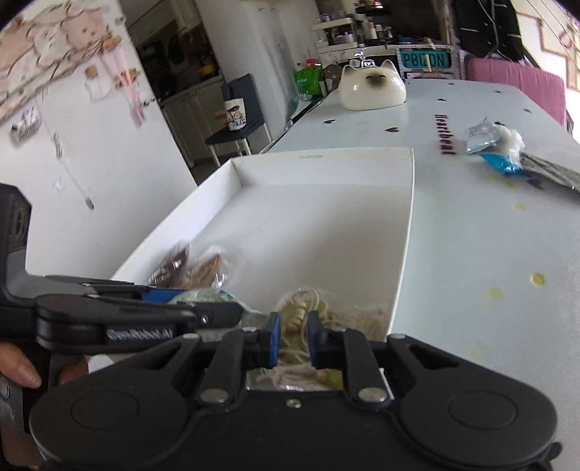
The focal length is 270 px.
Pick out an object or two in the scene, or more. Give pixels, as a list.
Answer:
- cream cord bag (298, 321)

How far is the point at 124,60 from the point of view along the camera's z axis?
82.9cm

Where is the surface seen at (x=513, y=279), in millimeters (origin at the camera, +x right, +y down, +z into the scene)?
(188, 24, 176)

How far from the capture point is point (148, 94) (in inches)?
40.08

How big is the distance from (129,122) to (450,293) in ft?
4.44

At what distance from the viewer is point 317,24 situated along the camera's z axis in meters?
1.47

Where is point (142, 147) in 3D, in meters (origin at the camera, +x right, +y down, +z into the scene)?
(-0.733, -0.500, 1.080)

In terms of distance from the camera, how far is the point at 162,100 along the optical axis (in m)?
2.36

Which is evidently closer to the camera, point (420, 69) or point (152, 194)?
point (152, 194)

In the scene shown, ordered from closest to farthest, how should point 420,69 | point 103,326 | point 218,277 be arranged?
point 103,326 < point 218,277 < point 420,69

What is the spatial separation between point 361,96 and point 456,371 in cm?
65.0

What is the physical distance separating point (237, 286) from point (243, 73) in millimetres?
2208

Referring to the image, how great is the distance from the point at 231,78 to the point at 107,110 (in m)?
1.36

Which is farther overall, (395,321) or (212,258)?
(212,258)

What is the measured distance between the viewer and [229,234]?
1.070 feet

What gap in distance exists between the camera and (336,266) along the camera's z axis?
9.55 inches

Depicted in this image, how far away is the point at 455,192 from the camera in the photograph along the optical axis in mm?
277

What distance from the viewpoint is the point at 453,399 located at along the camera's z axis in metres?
0.05
